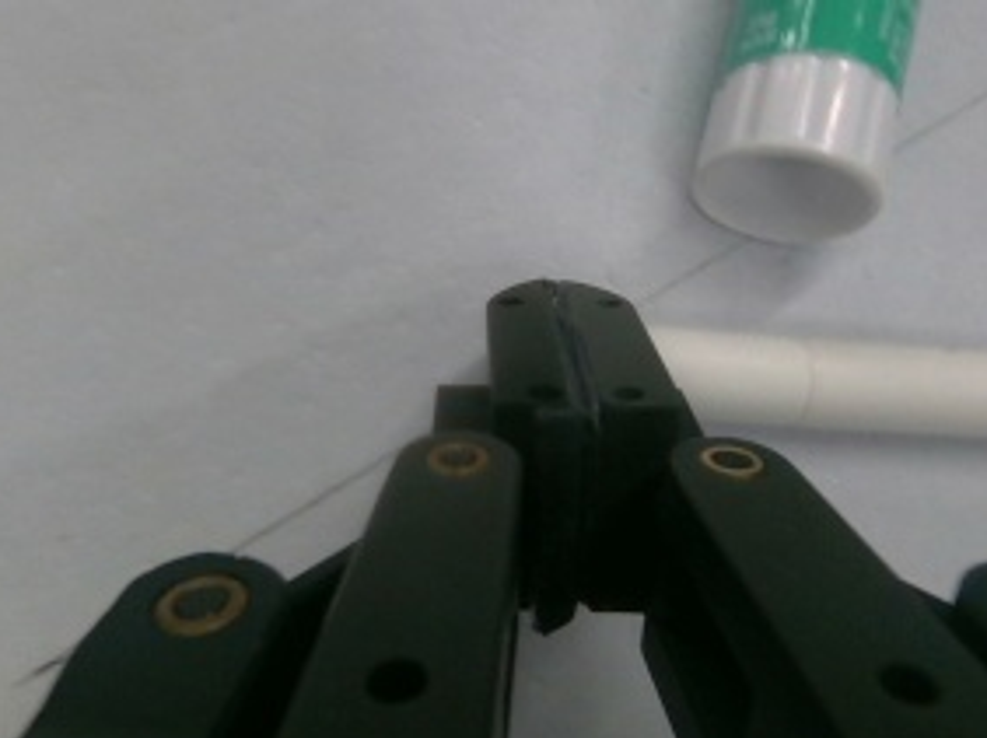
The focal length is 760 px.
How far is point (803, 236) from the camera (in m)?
0.11
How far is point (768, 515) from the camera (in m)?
0.07
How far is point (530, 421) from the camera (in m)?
0.08
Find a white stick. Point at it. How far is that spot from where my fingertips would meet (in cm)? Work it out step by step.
Where the fingertips would meet: at (534, 387), depth ~ 10.8 cm
White stick: at (967, 386), depth ~ 10.7 cm
Forward = object depth - fingertip depth = 10.7 - 10.8 = -0.1 cm
Right of the fingertips ~ 6.1 cm
Down from the fingertips ~ 0.0 cm
Total distance = sqrt(forward**2 + right**2 + down**2) = sqrt((-0.1)**2 + 6.1**2 + 0.0**2) = 6.1 cm
